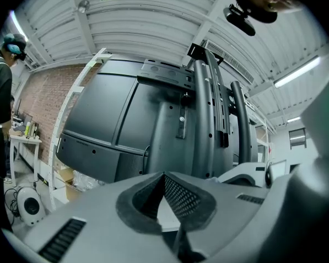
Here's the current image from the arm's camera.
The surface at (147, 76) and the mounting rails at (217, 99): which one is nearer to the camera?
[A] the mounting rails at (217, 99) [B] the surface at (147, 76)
B
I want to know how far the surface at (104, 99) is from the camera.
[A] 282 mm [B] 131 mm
A
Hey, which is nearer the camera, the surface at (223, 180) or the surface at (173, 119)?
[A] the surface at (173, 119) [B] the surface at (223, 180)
B
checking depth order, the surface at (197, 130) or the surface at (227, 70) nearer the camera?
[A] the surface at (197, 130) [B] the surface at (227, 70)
A
